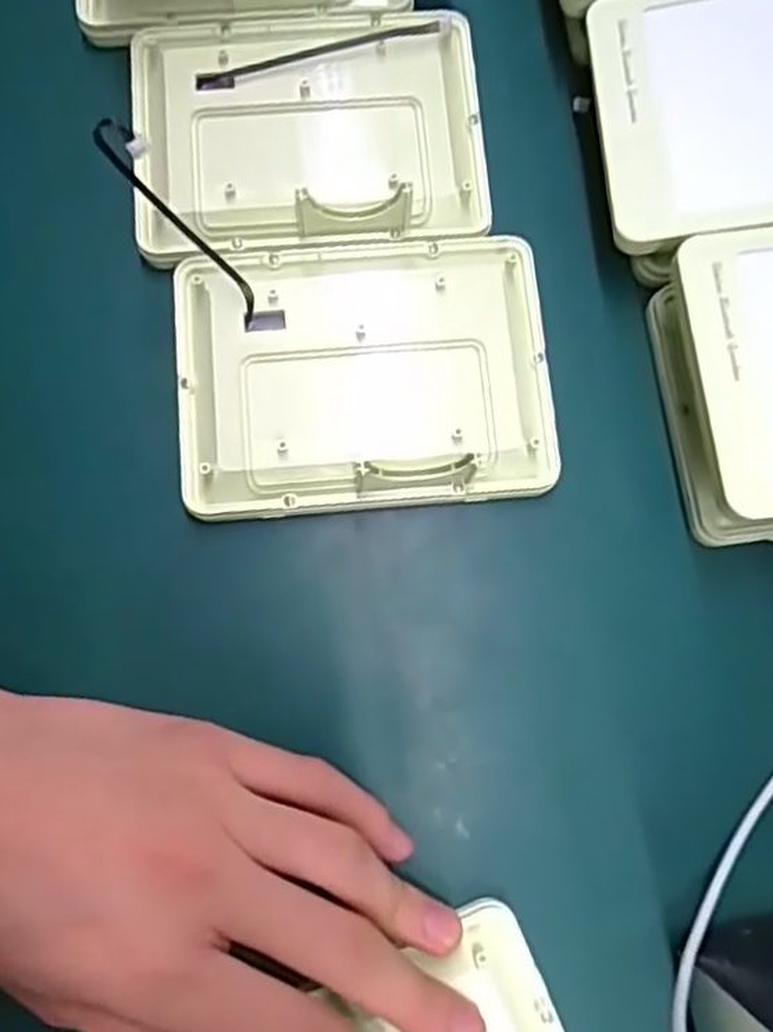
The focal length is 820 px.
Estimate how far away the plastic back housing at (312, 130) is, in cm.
30.9
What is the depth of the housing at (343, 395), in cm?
29.9
